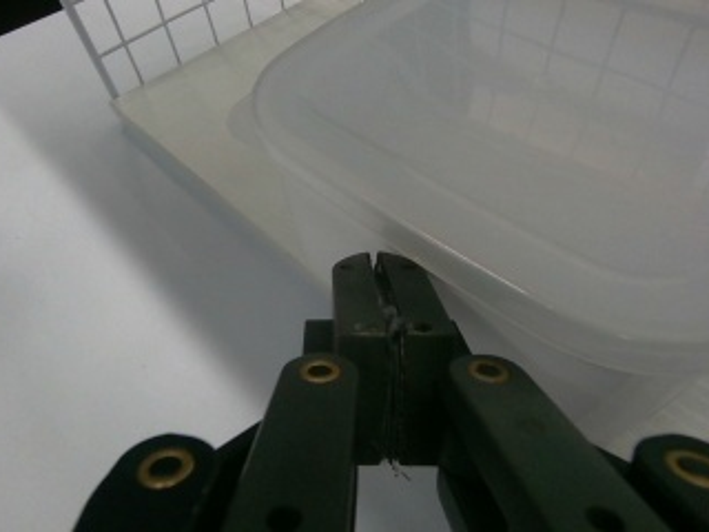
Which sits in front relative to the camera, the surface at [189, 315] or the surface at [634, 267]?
surface at [634, 267]

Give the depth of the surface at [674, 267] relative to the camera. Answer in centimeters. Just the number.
8.9

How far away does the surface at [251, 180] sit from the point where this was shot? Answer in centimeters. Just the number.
19.8

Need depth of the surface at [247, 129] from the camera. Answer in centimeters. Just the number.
21.8

